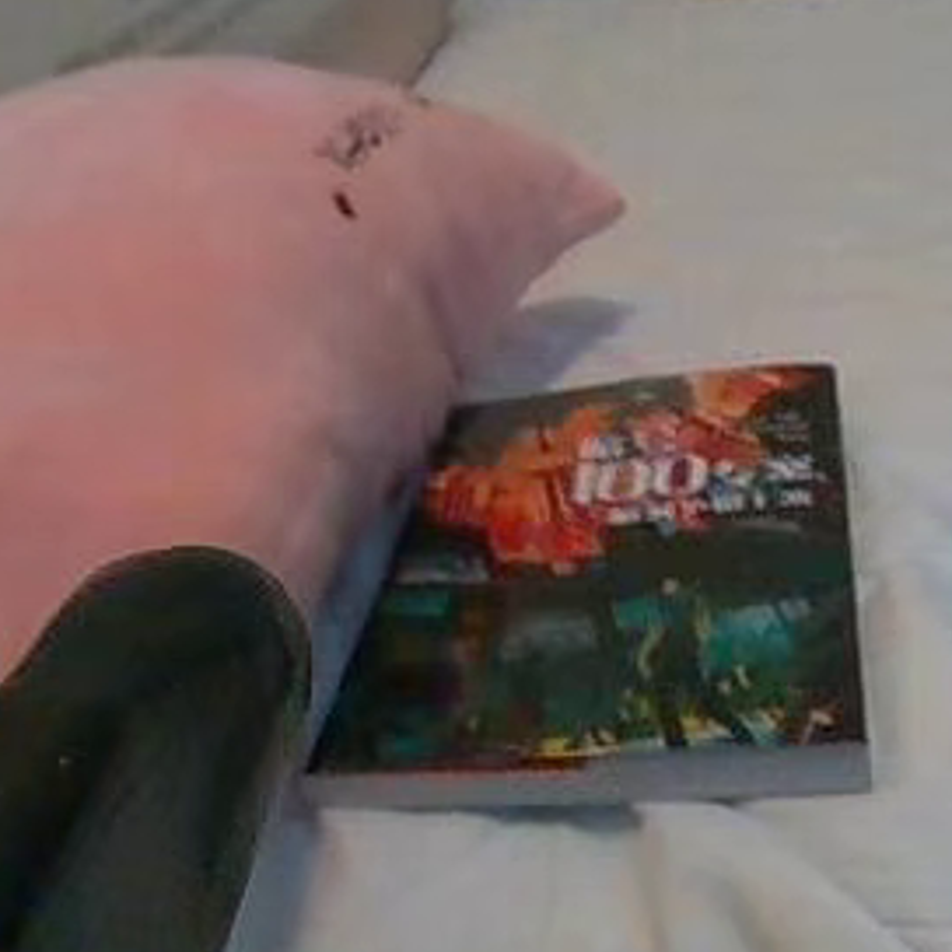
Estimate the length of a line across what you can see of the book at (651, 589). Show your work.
Real size ≈ 13.9 cm
Opposite edges: (374, 609), (852, 575)
Size in pixels = √((852 − 374)² + (609 − 575)²) = 479 px
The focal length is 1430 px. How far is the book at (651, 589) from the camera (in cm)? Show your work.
Depth = focal length × real size ÷ size in pixels = 1430 × 13.9 ÷ 479 = 41.5 cm
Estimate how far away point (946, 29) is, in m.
0.90
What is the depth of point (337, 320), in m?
0.40
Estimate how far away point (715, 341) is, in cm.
56.7
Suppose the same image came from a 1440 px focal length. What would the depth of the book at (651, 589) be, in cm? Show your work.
Depth = focal length × real size ÷ size in pixels = 1440 × 13.9 ÷ 479 = 41.8 cm
